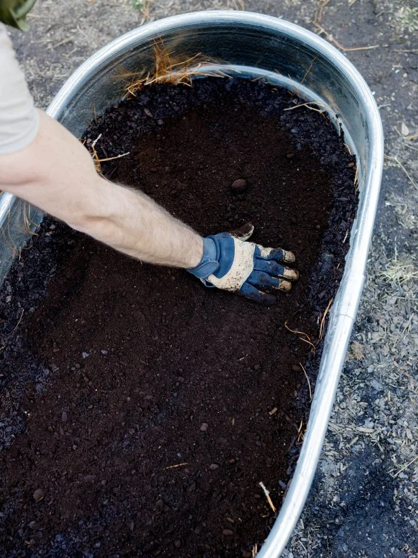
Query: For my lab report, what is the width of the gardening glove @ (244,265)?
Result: about 13.7 centimetres
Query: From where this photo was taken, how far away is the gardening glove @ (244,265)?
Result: about 140.2 centimetres
